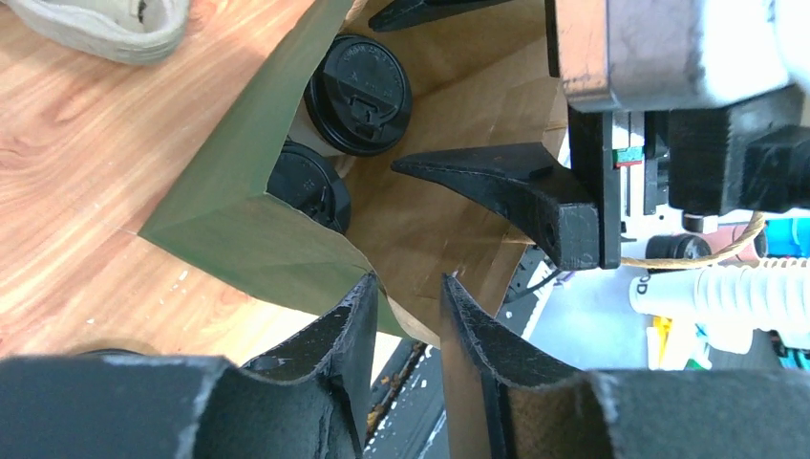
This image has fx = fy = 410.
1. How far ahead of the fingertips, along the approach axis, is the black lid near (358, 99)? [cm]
about 18.2 centimetres
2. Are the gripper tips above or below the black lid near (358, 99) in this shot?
below
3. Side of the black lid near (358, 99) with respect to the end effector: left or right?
left
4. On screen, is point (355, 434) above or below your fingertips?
below
